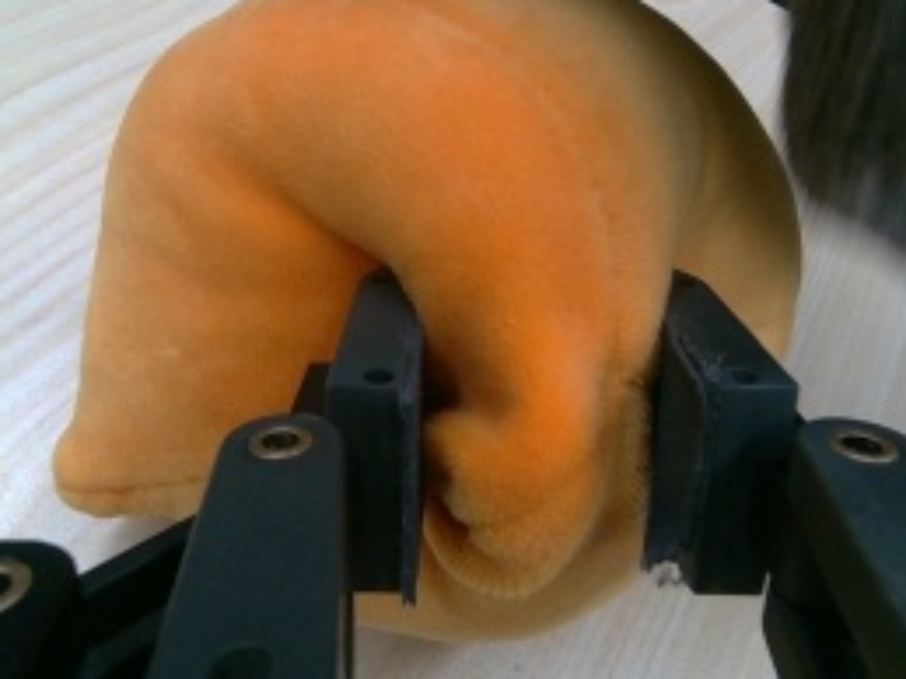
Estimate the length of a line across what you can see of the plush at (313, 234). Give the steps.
Actual size ≈ 7.3 cm
Opposite edges: (114, 154), (650, 370)
Size in the image = √((650 − 114)² + (370 − 154)²) = 578 px
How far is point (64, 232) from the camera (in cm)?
19.7
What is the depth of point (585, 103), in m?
0.083
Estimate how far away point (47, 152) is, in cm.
21.2
